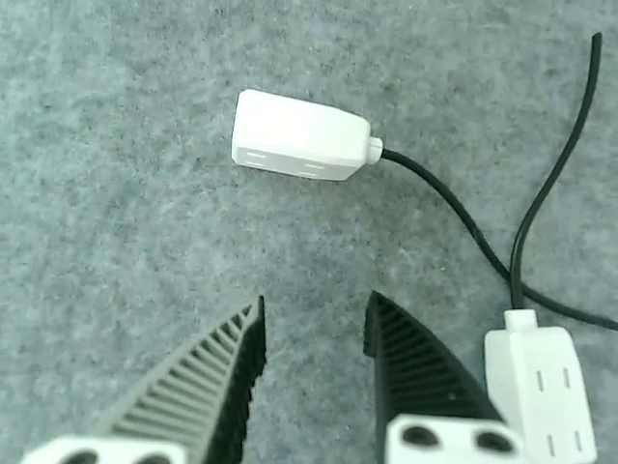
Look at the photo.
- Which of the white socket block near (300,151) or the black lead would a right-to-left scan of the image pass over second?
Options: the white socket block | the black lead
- the white socket block
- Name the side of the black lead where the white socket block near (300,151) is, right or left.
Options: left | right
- left
